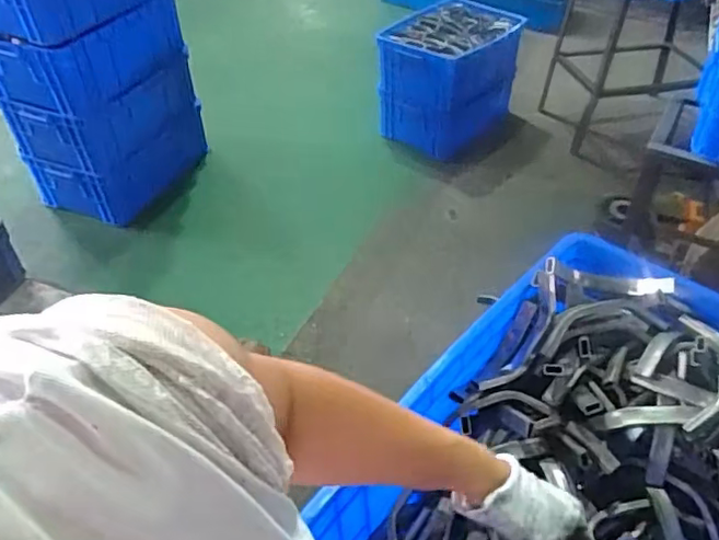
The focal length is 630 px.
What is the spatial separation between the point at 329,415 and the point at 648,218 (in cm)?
158.6

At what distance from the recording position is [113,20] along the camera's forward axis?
6.076 ft

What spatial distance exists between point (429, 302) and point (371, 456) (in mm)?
1348

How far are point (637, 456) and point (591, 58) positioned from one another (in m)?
2.090

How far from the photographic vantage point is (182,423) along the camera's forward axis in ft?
0.652

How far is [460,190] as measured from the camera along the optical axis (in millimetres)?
2292

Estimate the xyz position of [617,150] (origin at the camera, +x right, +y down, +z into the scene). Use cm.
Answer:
(99.1, -45.7, 227.2)

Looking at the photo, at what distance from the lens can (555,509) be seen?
1.563ft

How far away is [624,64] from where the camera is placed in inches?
100.99

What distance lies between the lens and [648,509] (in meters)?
0.656

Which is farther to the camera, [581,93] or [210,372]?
[581,93]

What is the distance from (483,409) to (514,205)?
1525 mm

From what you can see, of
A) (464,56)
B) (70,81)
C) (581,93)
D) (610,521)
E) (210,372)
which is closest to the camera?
(210,372)

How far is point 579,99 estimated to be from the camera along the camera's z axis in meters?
2.409

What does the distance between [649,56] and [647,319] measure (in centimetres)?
224.8

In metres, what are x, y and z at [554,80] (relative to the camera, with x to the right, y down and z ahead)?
(0.804, -0.775, 2.449)

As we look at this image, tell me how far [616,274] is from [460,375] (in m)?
0.270

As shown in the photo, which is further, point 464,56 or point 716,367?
point 464,56

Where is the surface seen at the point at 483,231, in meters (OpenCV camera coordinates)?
(0.421, -0.131, 2.041)

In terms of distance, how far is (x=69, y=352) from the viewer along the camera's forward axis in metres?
0.200

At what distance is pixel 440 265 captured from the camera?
190.8cm

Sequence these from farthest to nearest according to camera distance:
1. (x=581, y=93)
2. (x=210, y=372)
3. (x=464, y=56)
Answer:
(x=581, y=93)
(x=464, y=56)
(x=210, y=372)

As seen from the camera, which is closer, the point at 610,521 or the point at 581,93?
the point at 610,521
